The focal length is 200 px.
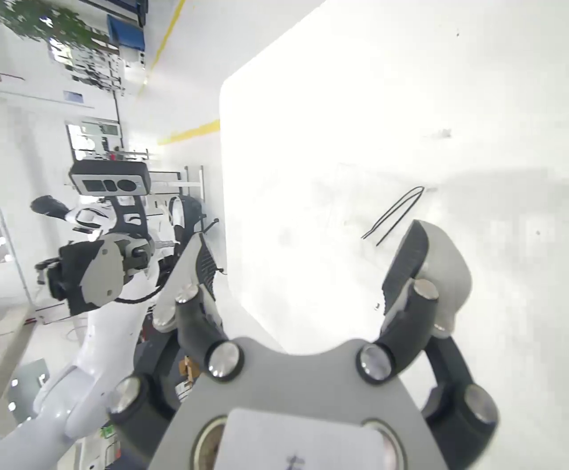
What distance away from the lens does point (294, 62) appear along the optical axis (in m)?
0.309

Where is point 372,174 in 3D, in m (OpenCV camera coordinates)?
(0.084, -0.054, 0.235)

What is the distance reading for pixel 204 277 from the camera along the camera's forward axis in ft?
0.313

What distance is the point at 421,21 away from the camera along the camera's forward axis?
7.26 inches

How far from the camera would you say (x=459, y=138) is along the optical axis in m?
0.173

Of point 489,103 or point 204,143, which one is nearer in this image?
point 489,103

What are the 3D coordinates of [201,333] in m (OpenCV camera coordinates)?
(-0.035, 0.040, 0.069)

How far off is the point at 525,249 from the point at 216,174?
8.397ft

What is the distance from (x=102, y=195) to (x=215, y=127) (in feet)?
7.684

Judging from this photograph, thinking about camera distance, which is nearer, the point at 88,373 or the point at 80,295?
the point at 80,295

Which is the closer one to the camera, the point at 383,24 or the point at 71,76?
the point at 383,24

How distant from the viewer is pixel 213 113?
86.91 inches

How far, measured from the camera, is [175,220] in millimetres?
2695

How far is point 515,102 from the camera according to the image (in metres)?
0.147

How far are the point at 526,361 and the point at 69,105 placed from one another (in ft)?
24.704

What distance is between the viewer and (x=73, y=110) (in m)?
4.598

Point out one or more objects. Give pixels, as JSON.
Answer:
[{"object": "zip tie", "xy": [406, 210]}]

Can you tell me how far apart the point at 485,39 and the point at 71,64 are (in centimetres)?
704.4
